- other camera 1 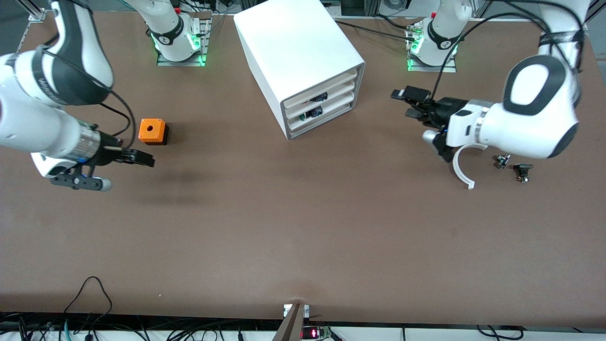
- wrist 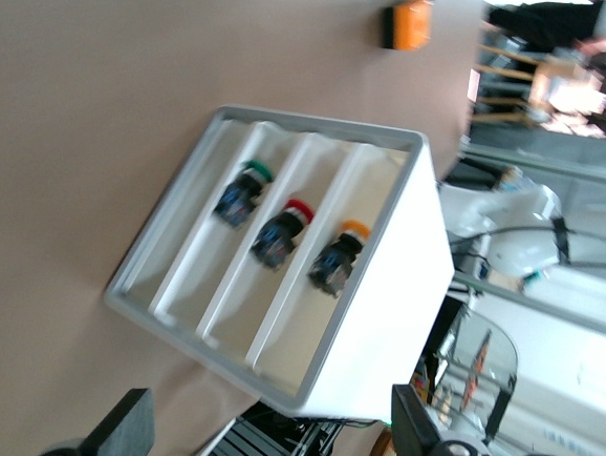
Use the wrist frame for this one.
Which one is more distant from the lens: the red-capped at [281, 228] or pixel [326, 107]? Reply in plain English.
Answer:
Pixel [326, 107] is more distant.
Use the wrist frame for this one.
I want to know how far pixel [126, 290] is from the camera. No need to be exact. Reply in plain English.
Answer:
Roughly 47 centimeters from the viewpoint.
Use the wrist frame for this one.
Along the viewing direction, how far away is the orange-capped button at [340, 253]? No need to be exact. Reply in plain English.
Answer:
Its depth is about 42 centimeters.
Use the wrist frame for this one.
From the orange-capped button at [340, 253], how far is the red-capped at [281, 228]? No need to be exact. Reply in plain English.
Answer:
It's about 7 centimeters.
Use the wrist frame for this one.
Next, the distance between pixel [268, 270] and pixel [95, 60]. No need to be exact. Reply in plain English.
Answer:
It's about 27 centimeters.
